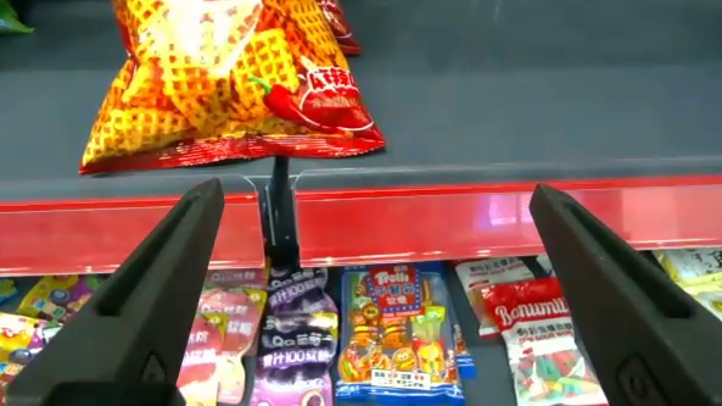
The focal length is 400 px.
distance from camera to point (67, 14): 0.388 metres
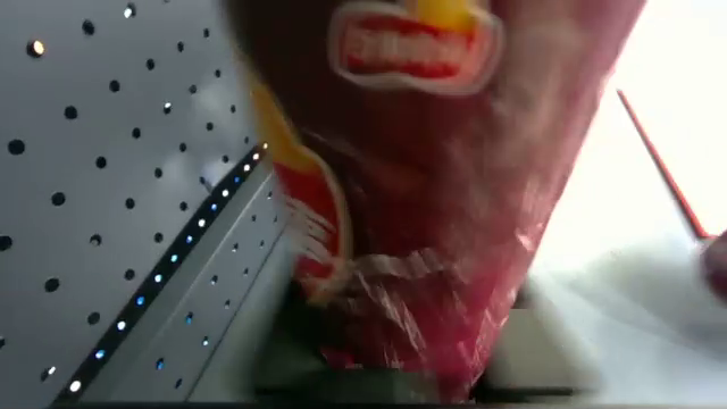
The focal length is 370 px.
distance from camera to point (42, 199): 0.157 metres
